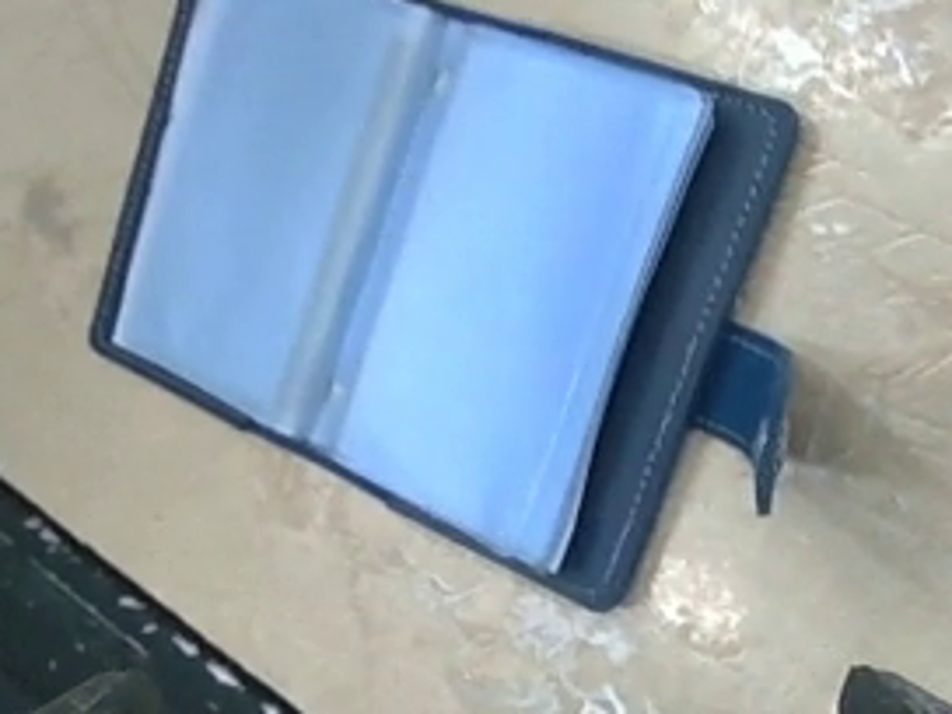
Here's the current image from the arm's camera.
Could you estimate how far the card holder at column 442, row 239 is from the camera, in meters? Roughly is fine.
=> Along the camera's viewing axis, the card holder at column 442, row 239 is 0.28 m out.
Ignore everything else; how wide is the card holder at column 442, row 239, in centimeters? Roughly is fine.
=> Side to side, the width of the card holder at column 442, row 239 is about 10 cm.
